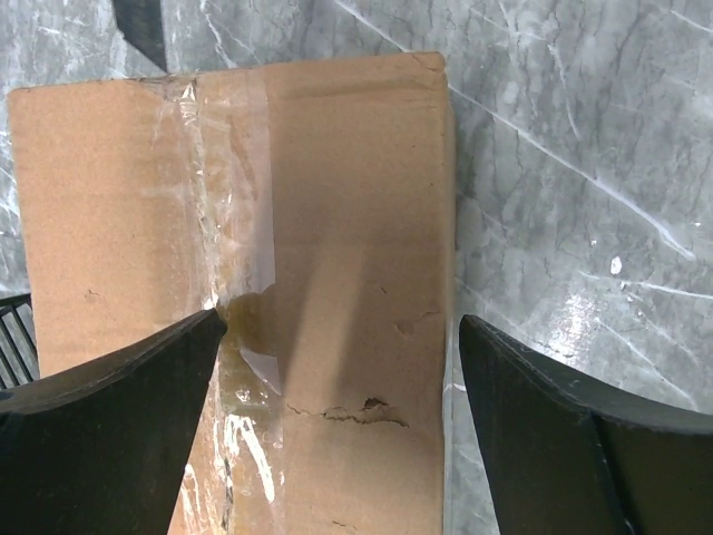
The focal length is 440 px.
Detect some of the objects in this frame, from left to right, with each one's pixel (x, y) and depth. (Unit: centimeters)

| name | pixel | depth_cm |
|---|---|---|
| black slatted object | [139, 21] | 25.6 |
| brown cardboard box | [350, 162] | 13.1 |

